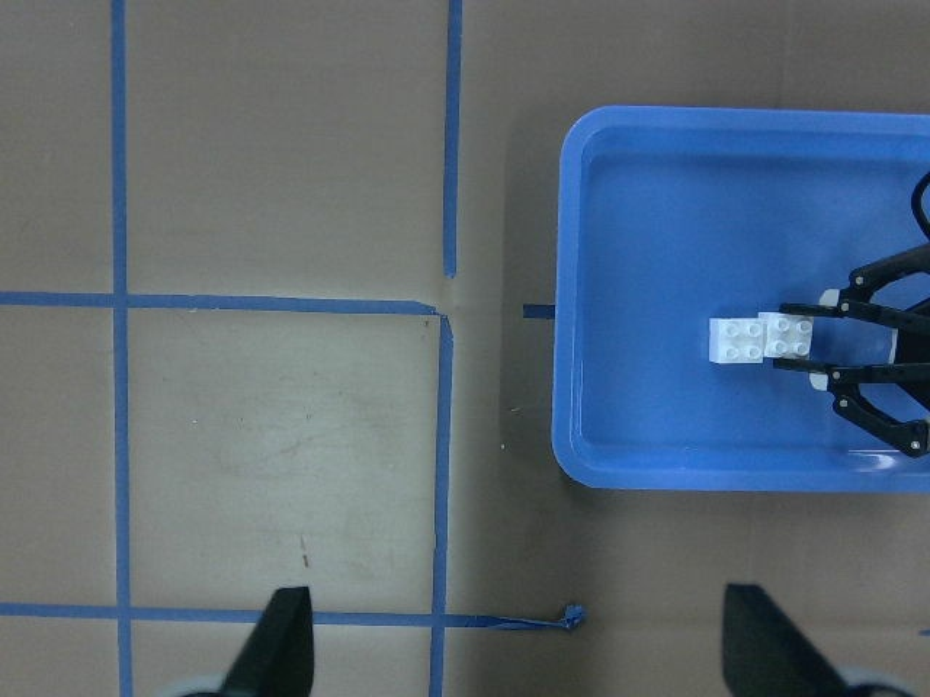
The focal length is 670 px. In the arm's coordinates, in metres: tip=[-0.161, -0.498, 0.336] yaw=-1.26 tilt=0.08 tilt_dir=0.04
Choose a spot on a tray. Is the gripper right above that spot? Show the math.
Tray: pixel (699, 214)
Going straight down, the gripper lands at: (480, 409)
Gap right in the picture ≈ 0.163 m
Gap up in the picture ≈ 0.142 m
Picture right, in the arm's axes = (cos(yaw), sin(yaw)) = (cos(-1.26), sin(-1.26)) = (0.306, -0.952)
Picture up, in the arm's axes = (-sin(yaw), cos(yaw)) = (0.952, 0.306)
Move = gap right × picture right + gap up × picture up = 0.163 × (0.306, -0.952) + 0.142 × (0.952, 0.306) = (0.185, -0.112) m
Target = tip + move = (-0.161, -0.498) + (0.185, -0.112) = (0.024, -0.610) m
Length of the move = √(0.185² + (-0.112)²) = 0.216 m
Lined up (within 0.02 m)? 0.216 ≥ 0.02, so no
